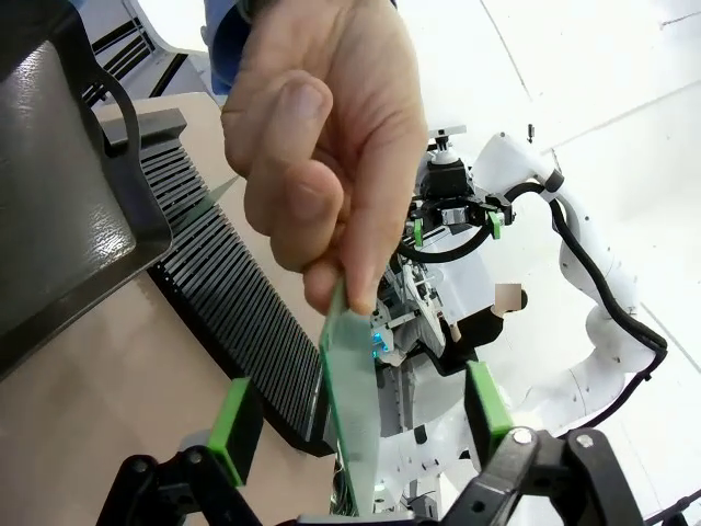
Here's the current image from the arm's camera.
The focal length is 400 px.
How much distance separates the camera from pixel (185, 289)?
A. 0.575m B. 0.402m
B
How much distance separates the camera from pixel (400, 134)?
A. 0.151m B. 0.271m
A
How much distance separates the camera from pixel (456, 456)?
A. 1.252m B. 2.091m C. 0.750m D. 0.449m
C
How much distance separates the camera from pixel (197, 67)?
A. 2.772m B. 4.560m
A
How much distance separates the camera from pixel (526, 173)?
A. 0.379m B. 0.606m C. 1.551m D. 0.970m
B
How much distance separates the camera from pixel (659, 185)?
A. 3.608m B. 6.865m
A
